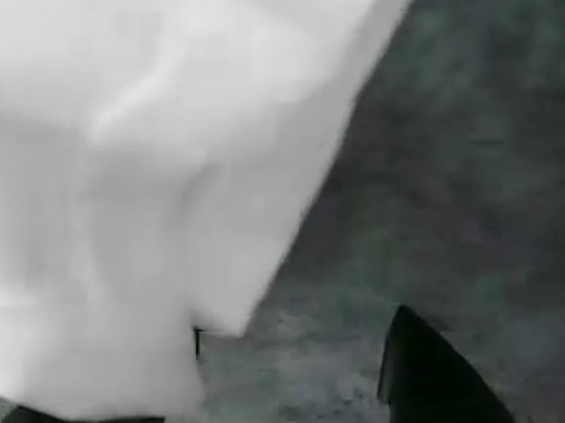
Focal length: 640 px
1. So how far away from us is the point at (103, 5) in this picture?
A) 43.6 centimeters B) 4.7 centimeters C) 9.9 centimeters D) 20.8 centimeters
C
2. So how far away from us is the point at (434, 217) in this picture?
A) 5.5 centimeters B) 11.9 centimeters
B
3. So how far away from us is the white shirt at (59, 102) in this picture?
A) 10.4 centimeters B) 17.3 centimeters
A
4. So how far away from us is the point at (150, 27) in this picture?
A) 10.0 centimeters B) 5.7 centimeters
A
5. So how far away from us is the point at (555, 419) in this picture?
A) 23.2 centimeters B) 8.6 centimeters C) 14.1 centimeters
C
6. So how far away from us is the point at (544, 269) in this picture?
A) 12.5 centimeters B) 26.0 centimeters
A
